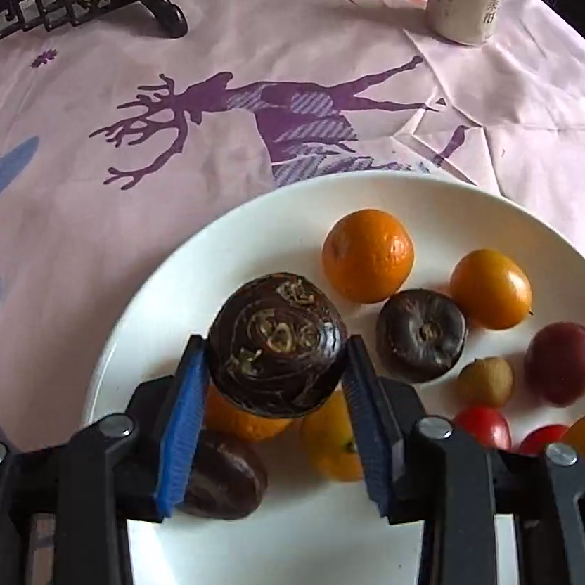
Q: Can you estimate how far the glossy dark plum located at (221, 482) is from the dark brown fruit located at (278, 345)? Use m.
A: around 0.063 meters
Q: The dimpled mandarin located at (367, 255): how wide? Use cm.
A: around 4.0 centimeters
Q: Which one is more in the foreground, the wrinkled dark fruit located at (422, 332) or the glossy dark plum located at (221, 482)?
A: the glossy dark plum
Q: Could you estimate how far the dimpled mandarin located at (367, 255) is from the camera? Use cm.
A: around 17.3 centimeters
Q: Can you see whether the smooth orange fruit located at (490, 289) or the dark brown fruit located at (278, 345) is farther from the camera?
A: the smooth orange fruit
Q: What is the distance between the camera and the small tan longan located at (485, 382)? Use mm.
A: around 155 millimeters
